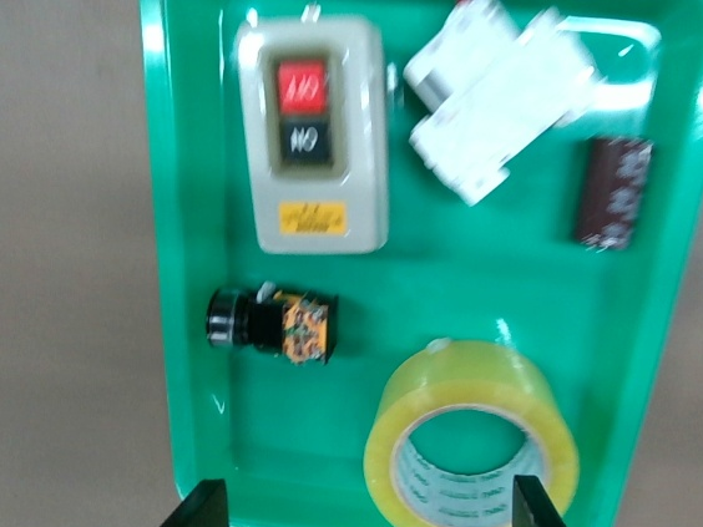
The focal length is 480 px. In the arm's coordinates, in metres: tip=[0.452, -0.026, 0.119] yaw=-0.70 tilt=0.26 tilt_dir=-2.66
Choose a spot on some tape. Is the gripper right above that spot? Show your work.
Tape: at (471, 464)
Going straight down, the gripper lands at: (406, 339)
Error right in the image: about 0.040 m
Error up in the image: about -0.086 m
Image right, in the arm's axes = (cos(yaw), sin(yaw)) = (cos(-0.70), sin(-0.70)) = (0.765, -0.644)
Image up, in the arm's axes = (-sin(yaw), cos(yaw)) = (0.644, 0.765)
Move = error right * image right + error up * image up = 0.040 * (0.765, -0.644) + (-0.086) * (0.644, 0.765) = (-0.025, -0.092) m
Goal = tip + move = (0.452, -0.026) + (-0.025, -0.092) = (0.427, -0.118) m
Length of the move = sqrt((-0.025)^2 + (-0.092)^2) = 0.095 m
Lined up (within 0.02 m)? 0.095 >= 0.02, so no
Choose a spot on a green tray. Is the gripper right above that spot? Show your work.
Green tray: at (499, 294)
Going straight down, the gripper lands at: (406, 339)
Error right in the image: about 0.052 m
Error up in the image: about 0.028 m
Image right, in the arm's axes = (cos(yaw), sin(yaw)) = (cos(-0.70), sin(-0.70)) = (0.765, -0.644)
Image up, in the arm's axes = (-sin(yaw), cos(yaw)) = (0.644, 0.765)
Move = error right * image right + error up * image up = 0.052 * (0.765, -0.644) + 0.028 * (0.644, 0.765) = (0.058, -0.012) m
Goal = tip + move = (0.452, -0.026) + (0.058, -0.012) = (0.510, -0.038) m
Length of the move = sqrt(0.058^2 + (-0.012)^2) = 0.059 m
Lined up (within 0.02 m)? 0.059 >= 0.02, so no
